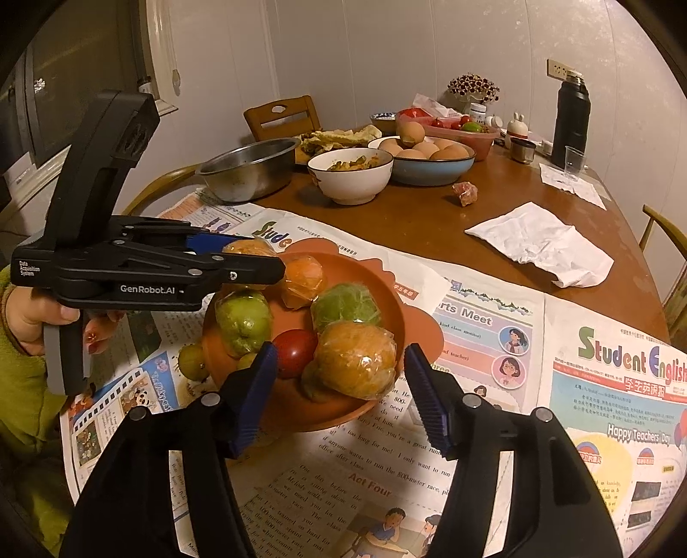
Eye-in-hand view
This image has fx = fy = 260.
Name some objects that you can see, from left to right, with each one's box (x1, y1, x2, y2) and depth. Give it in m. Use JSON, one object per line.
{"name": "green fruit", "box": [178, 344, 209, 382], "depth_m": 0.156}
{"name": "orange plate", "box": [202, 239, 444, 431], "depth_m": 0.142}
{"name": "green fruit", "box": [215, 289, 273, 358], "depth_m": 0.160}
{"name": "wooden chair", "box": [243, 95, 320, 141], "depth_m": 0.924}
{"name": "red tomato", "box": [272, 329, 318, 379], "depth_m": 0.152}
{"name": "white bowl", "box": [308, 148, 394, 205], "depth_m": 0.304}
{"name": "green fruit", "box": [310, 283, 381, 333], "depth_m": 0.155}
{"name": "blue bowl", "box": [368, 137, 475, 186], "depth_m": 0.345}
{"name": "brown egg", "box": [378, 138, 404, 156], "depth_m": 0.393}
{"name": "brown egg", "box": [395, 149, 427, 160], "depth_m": 0.353}
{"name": "brown egg", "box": [398, 121, 425, 148], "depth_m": 0.383}
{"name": "white crumpled paper", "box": [411, 93, 462, 118], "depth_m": 0.536}
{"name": "brown egg", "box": [413, 140, 439, 158], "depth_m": 0.372}
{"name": "brown egg", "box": [430, 145, 469, 161], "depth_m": 0.359}

